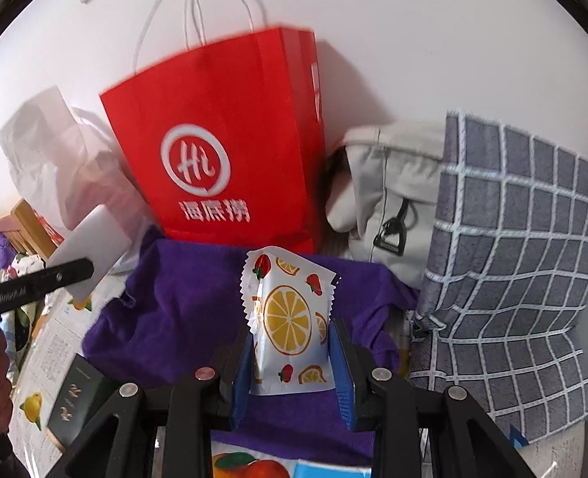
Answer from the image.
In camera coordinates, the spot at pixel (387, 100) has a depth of 269 millimeters.
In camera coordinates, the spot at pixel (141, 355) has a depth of 249 millimeters.
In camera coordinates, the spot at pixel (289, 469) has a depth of 158 millimeters.
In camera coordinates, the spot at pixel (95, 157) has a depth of 290 millimeters.
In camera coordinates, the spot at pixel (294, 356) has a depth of 100 millimeters.
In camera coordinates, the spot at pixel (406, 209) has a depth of 232 millimeters.
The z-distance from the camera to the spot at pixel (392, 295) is 238 millimeters.
